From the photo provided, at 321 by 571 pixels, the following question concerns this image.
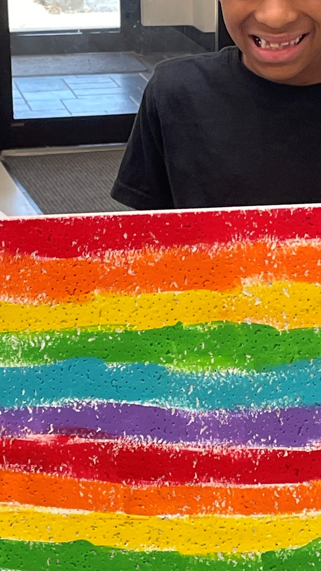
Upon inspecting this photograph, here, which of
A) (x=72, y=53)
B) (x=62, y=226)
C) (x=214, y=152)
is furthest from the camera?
(x=72, y=53)

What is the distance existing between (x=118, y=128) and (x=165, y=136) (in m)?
3.49

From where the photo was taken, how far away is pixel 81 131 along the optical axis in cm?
447

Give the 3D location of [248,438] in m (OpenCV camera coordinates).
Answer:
(0.05, 0.09, 0.65)

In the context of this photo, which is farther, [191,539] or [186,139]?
[186,139]

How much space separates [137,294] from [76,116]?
3876 millimetres

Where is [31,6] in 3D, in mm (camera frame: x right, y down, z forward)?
(-483, -1043, 4294)

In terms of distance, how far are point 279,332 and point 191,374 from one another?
0.18 ft

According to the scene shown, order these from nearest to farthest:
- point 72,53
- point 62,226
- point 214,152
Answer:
point 62,226
point 214,152
point 72,53

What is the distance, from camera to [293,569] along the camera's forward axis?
0.66 m

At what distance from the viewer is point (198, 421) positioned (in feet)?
2.11

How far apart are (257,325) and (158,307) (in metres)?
0.06

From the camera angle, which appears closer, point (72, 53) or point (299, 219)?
point (299, 219)

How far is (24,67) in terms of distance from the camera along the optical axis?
4.35 m

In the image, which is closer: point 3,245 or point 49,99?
point 3,245

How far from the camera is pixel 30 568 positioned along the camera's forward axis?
2.15 ft

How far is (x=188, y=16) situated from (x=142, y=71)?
0.28 metres

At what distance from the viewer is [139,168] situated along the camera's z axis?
1.08 metres

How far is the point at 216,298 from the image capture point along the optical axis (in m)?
0.64

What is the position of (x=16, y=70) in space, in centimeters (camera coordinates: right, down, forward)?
(-54, -81, 434)

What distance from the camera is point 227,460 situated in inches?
25.5

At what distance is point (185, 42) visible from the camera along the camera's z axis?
4502mm

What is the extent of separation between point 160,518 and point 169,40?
3.99 m
